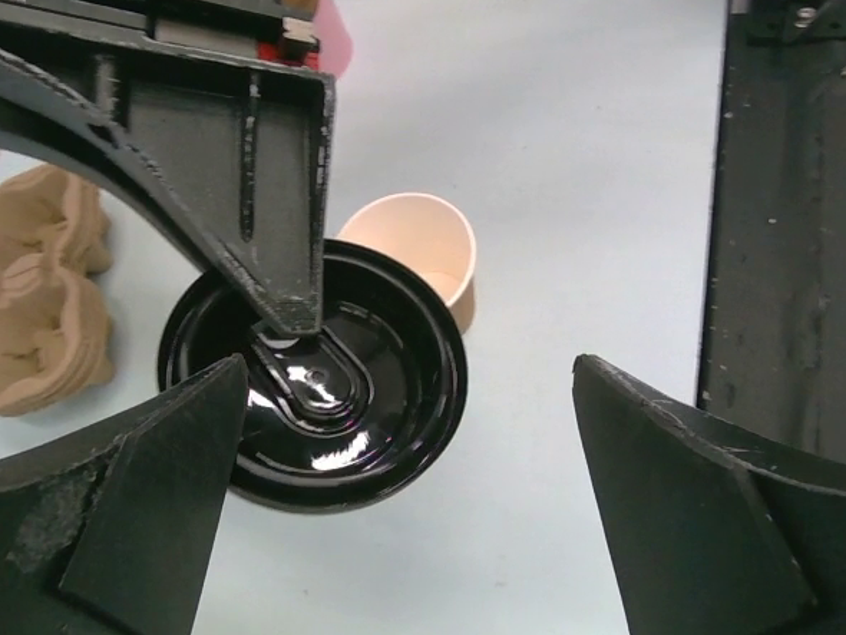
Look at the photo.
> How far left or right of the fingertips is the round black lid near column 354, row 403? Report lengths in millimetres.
17 millimetres left
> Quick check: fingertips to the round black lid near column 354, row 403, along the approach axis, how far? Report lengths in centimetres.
0.7 centimetres
